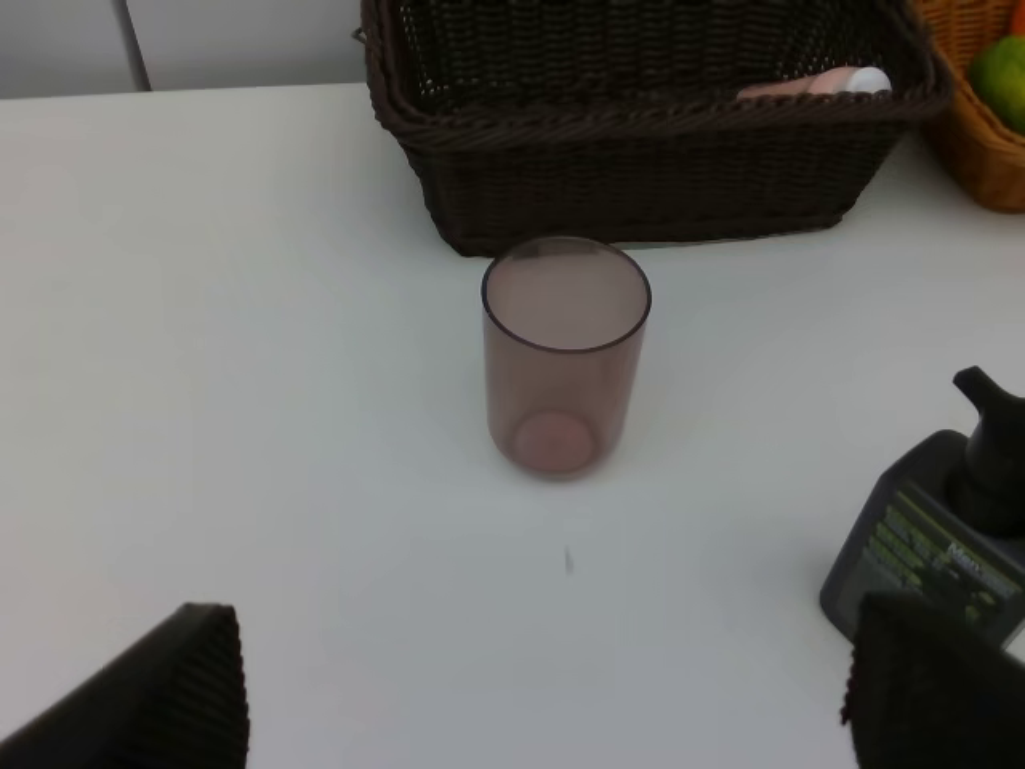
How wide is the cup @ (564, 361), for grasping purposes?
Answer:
0.066 m
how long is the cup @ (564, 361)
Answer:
0.110 m
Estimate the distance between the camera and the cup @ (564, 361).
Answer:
0.380 m
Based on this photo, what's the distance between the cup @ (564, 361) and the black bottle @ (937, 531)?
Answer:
0.145 m
